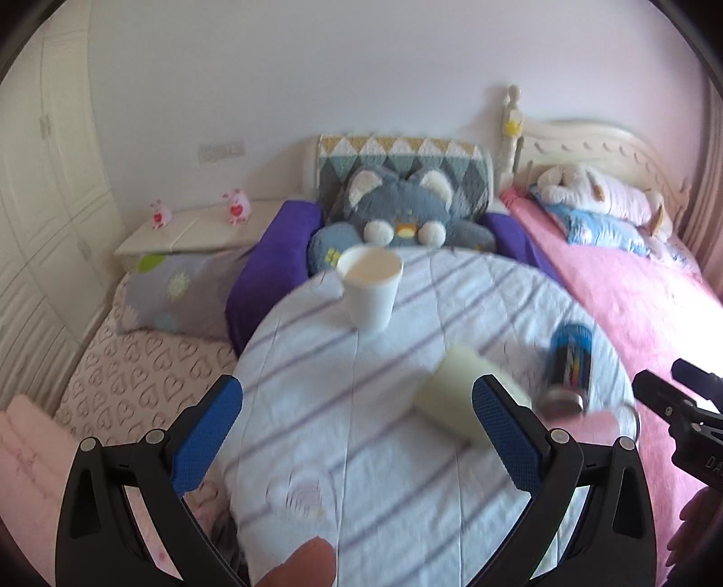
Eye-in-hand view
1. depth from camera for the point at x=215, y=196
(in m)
Approx. 1.269 meters.
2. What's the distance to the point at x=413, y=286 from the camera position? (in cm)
Approx. 42.0 centimeters.
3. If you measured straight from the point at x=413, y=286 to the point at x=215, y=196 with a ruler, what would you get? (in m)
Approx. 1.293 meters.
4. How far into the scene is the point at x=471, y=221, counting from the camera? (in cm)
Approx. 100.2 centimeters.
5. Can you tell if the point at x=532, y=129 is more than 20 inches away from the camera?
Yes.
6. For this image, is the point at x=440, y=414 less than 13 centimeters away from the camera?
No.
